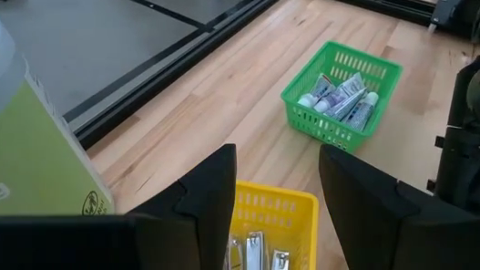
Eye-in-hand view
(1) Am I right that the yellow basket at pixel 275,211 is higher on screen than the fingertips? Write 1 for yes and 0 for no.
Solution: 0.
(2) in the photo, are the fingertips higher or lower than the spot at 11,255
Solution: Higher.
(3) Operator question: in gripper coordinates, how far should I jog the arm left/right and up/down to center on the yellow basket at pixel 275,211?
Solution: Right 11 millimeters, down 131 millimeters.
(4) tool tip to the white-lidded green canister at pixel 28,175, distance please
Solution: 170 millimeters.
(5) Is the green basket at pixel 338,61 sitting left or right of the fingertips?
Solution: Right.
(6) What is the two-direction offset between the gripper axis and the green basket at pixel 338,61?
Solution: Right 118 millimeters, down 31 millimeters.
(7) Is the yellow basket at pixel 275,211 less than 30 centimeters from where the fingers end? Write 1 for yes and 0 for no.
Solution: 1
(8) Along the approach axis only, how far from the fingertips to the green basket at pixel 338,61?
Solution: 349 millimeters.
